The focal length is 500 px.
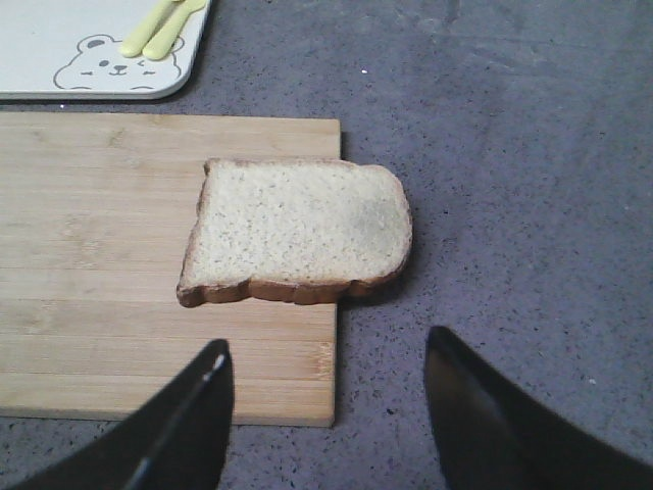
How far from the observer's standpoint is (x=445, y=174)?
387 millimetres

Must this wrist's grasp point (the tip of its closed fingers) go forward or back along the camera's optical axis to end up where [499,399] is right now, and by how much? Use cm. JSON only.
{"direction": "back", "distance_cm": 3.5}

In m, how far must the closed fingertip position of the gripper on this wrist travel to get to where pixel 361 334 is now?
0.189

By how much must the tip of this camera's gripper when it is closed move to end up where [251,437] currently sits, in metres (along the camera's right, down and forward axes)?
(-0.041, 0.075, 0.149)

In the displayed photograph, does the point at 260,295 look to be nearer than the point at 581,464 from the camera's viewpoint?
No

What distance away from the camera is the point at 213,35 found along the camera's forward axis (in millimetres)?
517

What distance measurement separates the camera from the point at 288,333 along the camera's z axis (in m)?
0.287

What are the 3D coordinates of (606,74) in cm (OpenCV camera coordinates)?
(26.2, -14.7, 46.8)

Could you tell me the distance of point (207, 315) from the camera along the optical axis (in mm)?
294

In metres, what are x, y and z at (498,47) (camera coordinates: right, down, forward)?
(0.173, -0.183, 0.499)

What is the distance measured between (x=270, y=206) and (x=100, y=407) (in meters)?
0.148

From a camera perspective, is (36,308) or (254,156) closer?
(36,308)

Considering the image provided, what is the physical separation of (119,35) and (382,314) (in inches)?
15.77

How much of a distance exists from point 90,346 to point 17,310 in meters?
0.054

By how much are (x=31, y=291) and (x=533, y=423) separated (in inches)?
12.16

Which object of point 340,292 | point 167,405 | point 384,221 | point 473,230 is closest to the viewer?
point 167,405

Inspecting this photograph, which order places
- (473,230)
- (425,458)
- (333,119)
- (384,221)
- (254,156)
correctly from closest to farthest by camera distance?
(425,458)
(384,221)
(473,230)
(254,156)
(333,119)

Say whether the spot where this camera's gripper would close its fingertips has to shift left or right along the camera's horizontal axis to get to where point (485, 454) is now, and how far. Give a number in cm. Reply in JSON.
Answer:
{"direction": "right", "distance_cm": 2.2}

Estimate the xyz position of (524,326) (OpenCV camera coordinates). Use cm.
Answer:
(12.2, 5.6, 30.5)

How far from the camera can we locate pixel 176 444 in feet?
0.246

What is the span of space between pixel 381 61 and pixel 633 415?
357 millimetres

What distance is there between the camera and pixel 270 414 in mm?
259

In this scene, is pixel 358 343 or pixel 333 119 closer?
pixel 358 343

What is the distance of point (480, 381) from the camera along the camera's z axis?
0.287 ft

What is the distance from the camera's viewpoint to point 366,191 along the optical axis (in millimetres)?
331

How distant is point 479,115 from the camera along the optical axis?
0.432 metres

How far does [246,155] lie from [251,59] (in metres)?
0.156
